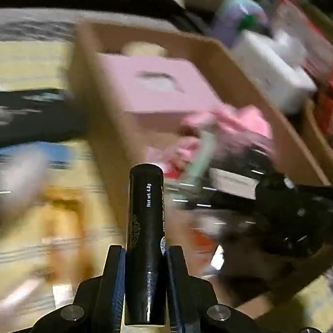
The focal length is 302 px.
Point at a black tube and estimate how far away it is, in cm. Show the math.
Position in the image: (145, 235)
Endpoints: (127, 244), (165, 244)
Apparent size = 165 - 127 = 38 px
True size ≈ 1.5 cm
Distance = focal length · true size / apparent size = 302 · 1.5 / 38 = 11.9 cm
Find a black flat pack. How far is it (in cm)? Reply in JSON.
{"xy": [4, 118], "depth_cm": 28.1}
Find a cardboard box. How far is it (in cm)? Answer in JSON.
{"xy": [92, 98], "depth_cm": 29.6}
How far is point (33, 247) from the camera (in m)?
0.24
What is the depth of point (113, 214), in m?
0.28
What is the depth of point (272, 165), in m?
0.31
